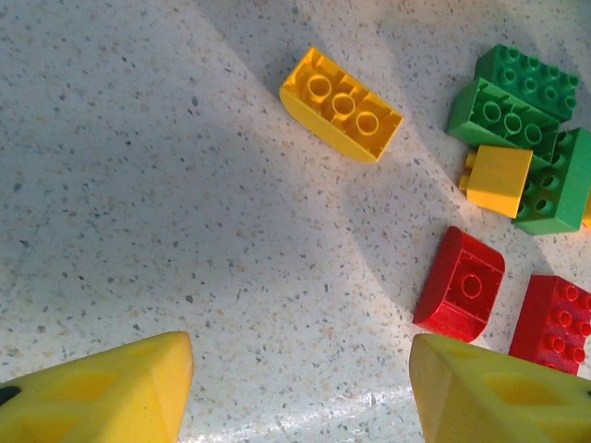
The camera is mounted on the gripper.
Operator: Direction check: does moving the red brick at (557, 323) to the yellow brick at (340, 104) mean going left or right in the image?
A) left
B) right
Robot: A
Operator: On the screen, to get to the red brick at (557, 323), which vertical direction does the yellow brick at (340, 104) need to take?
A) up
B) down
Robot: B
